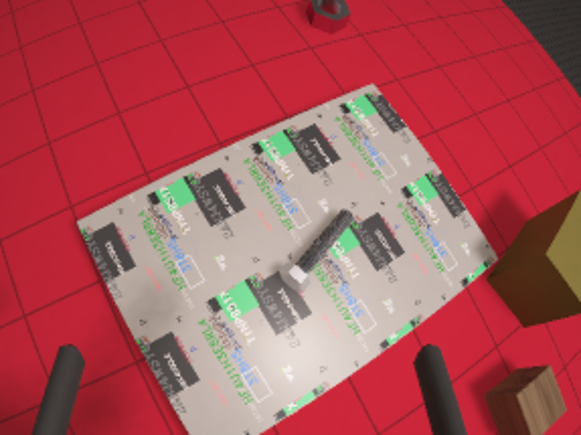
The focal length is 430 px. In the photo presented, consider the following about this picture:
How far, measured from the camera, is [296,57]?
0.33m

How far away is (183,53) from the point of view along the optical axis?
0.31 metres

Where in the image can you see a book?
(260,219)

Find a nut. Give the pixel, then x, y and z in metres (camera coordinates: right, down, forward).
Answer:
[322, 19], at (0.030, -0.164, 0.332)

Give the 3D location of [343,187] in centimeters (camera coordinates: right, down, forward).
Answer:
(3.4, -2.0, 27.6)

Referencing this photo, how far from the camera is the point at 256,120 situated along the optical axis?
297 millimetres

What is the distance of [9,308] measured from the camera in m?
0.22

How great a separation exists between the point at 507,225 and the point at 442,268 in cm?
8.6

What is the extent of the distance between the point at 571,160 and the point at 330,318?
0.982ft

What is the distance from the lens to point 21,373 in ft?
0.68

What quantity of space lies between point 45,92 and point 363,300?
26.7cm

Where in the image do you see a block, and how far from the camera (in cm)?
[525, 403], 22.4 cm

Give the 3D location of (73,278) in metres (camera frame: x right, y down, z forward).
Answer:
(-0.130, 0.036, 0.234)

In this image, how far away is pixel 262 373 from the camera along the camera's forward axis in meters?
0.23

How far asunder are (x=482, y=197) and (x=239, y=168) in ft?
0.62

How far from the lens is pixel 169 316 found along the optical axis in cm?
22.6

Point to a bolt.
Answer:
(310,259)

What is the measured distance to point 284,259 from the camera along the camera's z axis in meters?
0.25
